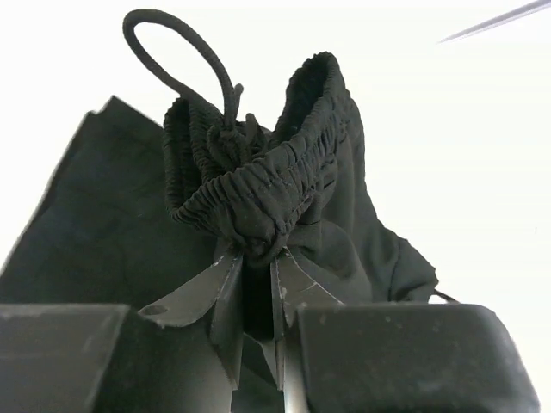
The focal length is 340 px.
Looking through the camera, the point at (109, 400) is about 31 mm away.
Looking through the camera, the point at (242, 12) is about 364 mm away.
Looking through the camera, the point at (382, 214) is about 487 mm away.
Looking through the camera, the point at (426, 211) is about 543 mm away.
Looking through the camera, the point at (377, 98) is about 479 mm away.
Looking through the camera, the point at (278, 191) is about 122 mm away.
